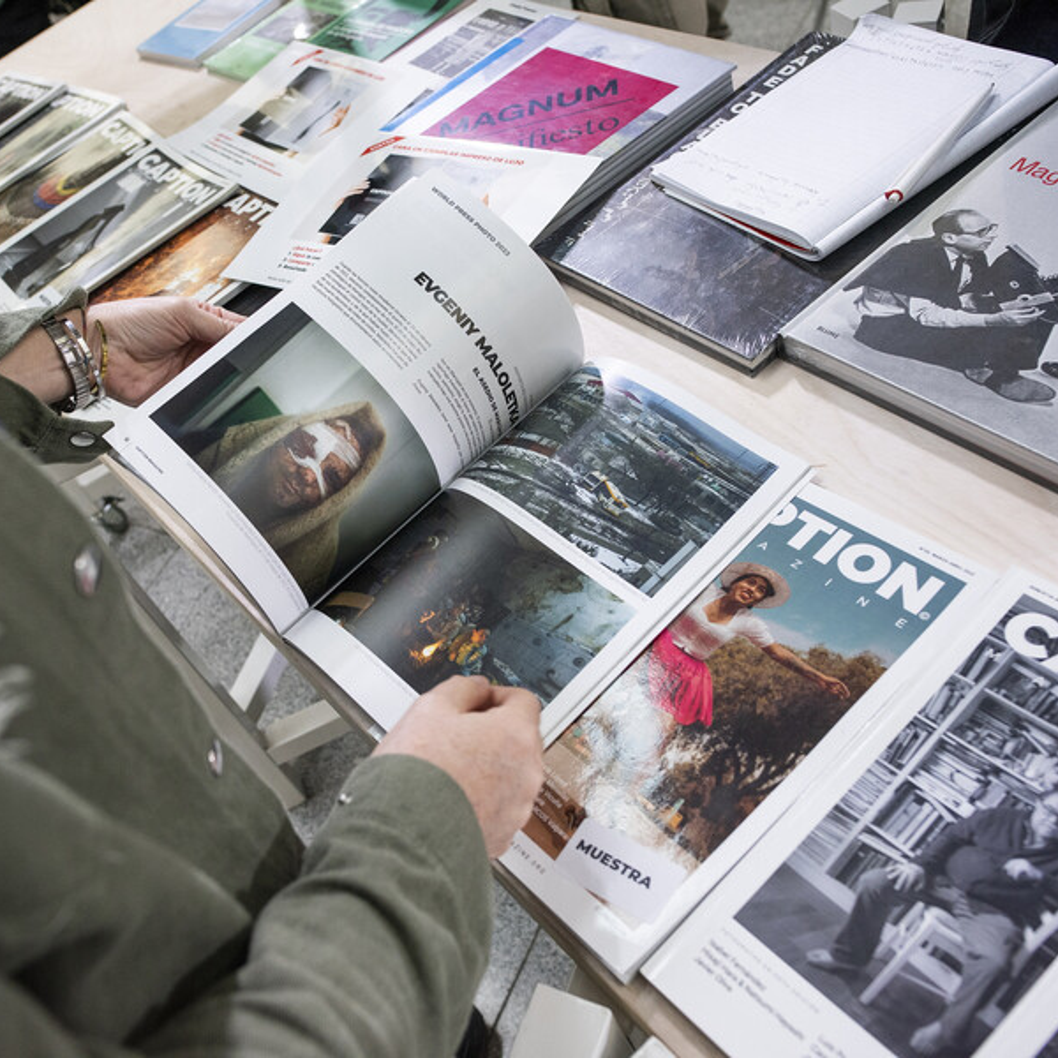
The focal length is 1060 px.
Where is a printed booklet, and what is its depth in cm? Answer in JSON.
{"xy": [448, 469], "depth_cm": 62.8}
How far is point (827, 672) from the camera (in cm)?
51.8
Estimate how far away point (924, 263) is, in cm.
63.6
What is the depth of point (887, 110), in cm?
71.1
